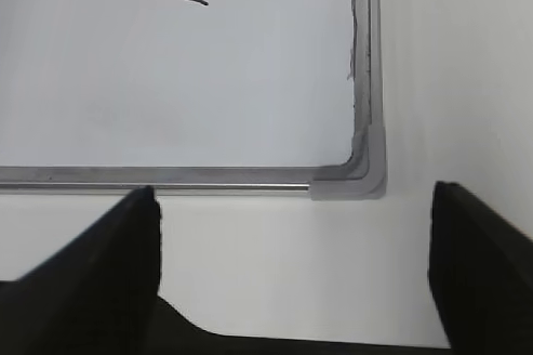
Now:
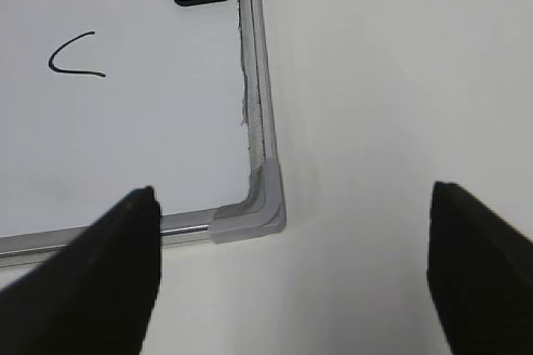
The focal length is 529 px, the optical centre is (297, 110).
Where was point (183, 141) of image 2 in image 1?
[285, 88]
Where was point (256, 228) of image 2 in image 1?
[356, 196]
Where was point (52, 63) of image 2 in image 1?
out of view
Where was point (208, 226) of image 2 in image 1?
[307, 186]
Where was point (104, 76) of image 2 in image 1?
[206, 4]
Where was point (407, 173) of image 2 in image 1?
[523, 156]
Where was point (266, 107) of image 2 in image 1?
[375, 62]
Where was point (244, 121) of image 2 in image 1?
[351, 75]
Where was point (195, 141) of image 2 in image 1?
[297, 90]
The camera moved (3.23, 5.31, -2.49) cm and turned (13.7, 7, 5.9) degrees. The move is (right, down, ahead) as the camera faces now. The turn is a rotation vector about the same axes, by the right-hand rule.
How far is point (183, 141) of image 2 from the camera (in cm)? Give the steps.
In image 1: (285, 88)
Lens distortion: small
Corrected for the turn = (285, 88) rotated by (-13.7, -7, -5.9) degrees = (223, 221)
Disparity in y = 221 − 141 = 80 px
Pixels from centre = 221 − 110 = 111 px
Depth = (focal length × move down − pixels from centre × move ahead) ÷ disparity = (529 × 5.31 − 111 × (-2.49)) ÷ 80 = (2808.99 − (-276.39)) ÷ 80 = 3085.38 ÷ 80 = 38.6 cm
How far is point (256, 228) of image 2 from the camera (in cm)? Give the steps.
In image 1: (356, 196)
Lens distortion: small
Corrected for the turn = (356, 196) rotated by (-13.7, -7, -5.9) degrees = (309, 329)
Disparity in y = 329 − 228 = 101 px
Pixels from centre = 329 − 110 = 219 px
Depth = (focal length × move down − pixels from centre × move ahead) ÷ disparity = (529 × 5.31 − 219 × (-2.49)) ÷ 101 = (2808.99 − (-545.31)) ÷ 101 = 3354.3 ÷ 101 = 33.2 cm
